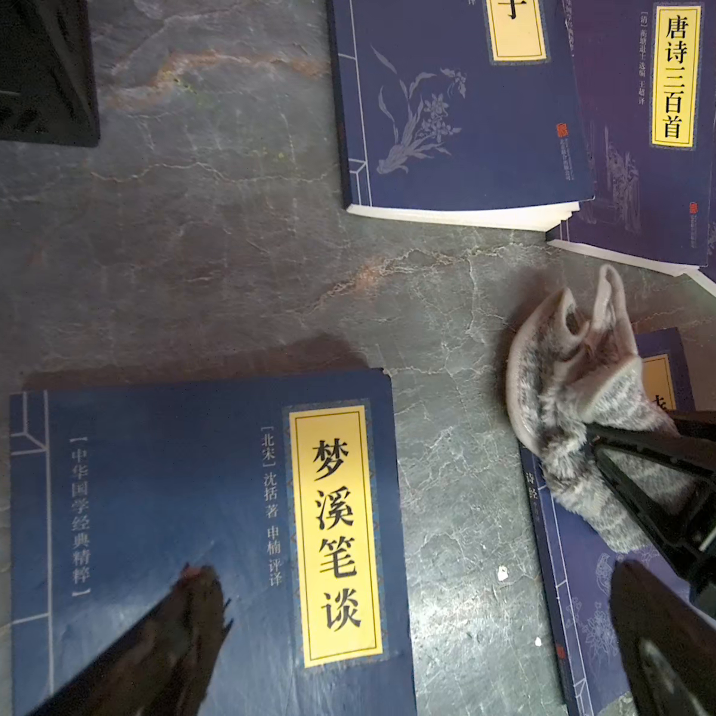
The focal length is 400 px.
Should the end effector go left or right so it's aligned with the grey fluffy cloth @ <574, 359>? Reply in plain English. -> Aligning the TCP with the grey fluffy cloth @ <574, 359> requires a shift to the right.
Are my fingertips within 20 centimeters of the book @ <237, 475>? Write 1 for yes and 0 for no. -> 1
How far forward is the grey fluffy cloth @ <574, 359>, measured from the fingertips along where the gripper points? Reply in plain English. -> The forward distance from the fingertips along the gripper's axis to the grey fluffy cloth @ <574, 359> is 4.9 inches.
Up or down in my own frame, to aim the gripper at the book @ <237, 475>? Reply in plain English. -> To aim directly at the book @ <237, 475>, the end effector must shift, in its own frame, down.
